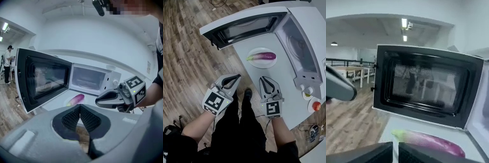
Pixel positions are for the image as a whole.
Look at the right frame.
**Question:** How far is the eggplant seen at (433, 141) away from the surface at (405, 134)?
a) 3.6cm
b) 6.4cm
c) 1.2cm
d) 2.0cm
**Answer:** b)

**Question:** What distance separates the surface at (345, 55) from the surface at (349, 104)?
a) 324.3cm
b) 159.7cm
**Answer:** a)

**Question:** does the eggplant seen at (433, 141) exceed 30cm in distance from the camera
a) No
b) Yes
**Answer:** a)

**Question:** What's the depth of the surface at (433, 38) in this frame?
a) 638.0cm
b) 434.9cm
**Answer:** b)

**Question:** How far into the scene is the surface at (345, 55), counting from the camera?
a) 419.9cm
b) 240.3cm
c) 733.6cm
**Answer:** a)

**Question:** Check which of the surface at (349, 104) and the surface at (405, 134) is farther from the camera.
a) the surface at (405, 134)
b) the surface at (349, 104)
**Answer:** b)

**Question:** please estimate depth for the surface at (369, 28)
a) 394.1cm
b) 38.1cm
c) 83.1cm
d) 180.9cm
**Answer:** a)

**Question:** Would you say the surface at (443, 121) or the surface at (372, 149) is farther from the camera?
a) the surface at (443, 121)
b) the surface at (372, 149)
**Answer:** a)

